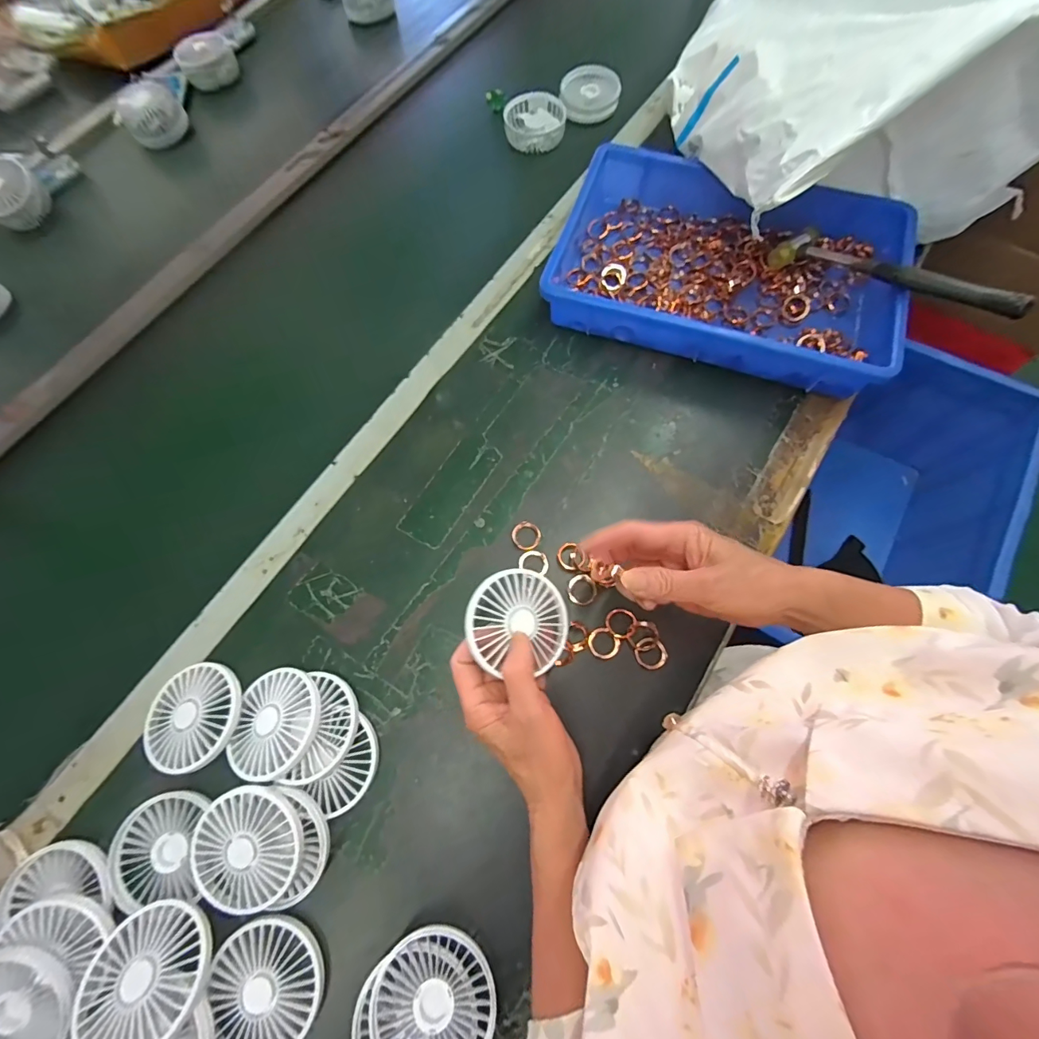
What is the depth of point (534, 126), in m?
0.667
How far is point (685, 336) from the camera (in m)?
0.497
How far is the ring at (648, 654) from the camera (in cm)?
41.9
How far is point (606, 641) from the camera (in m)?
0.422
